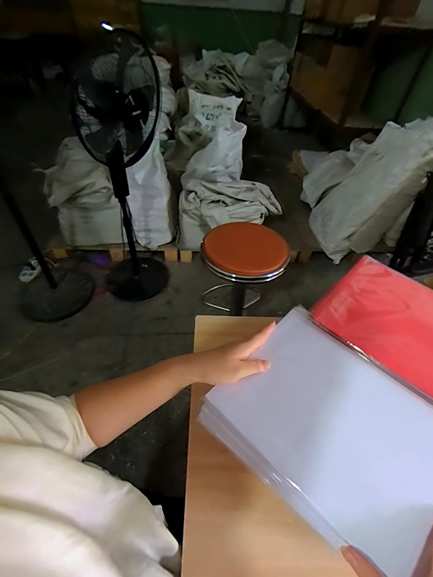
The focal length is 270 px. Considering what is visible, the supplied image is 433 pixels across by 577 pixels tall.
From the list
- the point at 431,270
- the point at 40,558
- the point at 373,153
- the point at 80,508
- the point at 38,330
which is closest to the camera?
the point at 40,558

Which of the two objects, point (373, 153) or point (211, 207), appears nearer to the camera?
point (211, 207)

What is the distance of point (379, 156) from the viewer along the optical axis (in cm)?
176.1

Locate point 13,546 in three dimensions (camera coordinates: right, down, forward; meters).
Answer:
(-0.141, 0.179, 0.191)

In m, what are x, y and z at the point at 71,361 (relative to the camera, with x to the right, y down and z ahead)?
(-0.783, 0.397, 1.486)

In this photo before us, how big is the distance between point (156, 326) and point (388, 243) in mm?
1748

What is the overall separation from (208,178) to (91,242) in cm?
87.8

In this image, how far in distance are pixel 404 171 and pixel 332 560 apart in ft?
6.075

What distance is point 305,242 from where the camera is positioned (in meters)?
1.961

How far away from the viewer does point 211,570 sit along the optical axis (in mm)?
359

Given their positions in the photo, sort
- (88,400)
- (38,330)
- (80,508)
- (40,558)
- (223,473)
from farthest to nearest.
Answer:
(38,330) → (223,473) → (88,400) → (80,508) → (40,558)

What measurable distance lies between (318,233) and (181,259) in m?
1.014

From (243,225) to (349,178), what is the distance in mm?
1376

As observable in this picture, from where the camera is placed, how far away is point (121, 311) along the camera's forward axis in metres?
1.644

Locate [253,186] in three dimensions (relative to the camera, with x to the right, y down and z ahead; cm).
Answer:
(25.9, -70.8, 190.1)

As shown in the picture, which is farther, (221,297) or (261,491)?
(221,297)

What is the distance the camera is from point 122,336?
1535 mm

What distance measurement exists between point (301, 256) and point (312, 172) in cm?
84.2

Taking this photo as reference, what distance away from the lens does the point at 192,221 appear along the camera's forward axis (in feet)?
5.470

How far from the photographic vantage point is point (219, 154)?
1586 mm

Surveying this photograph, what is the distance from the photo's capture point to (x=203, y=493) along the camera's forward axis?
1.353 feet

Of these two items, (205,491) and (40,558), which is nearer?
(40,558)

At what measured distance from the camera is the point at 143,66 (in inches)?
43.53
